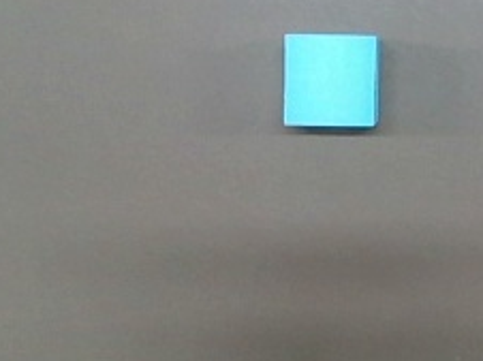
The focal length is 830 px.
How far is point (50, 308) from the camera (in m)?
0.615
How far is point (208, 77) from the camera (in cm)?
60.1
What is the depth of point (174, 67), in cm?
60.1
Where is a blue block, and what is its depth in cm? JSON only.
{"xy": [330, 69], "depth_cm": 53.6}
